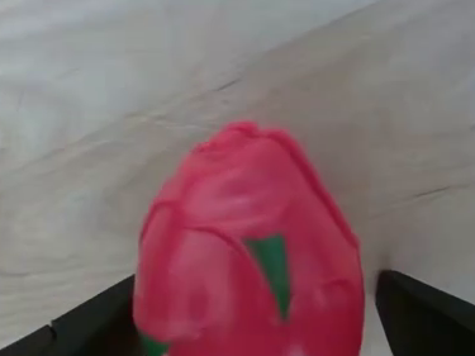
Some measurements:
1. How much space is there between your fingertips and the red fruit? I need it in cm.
4.4
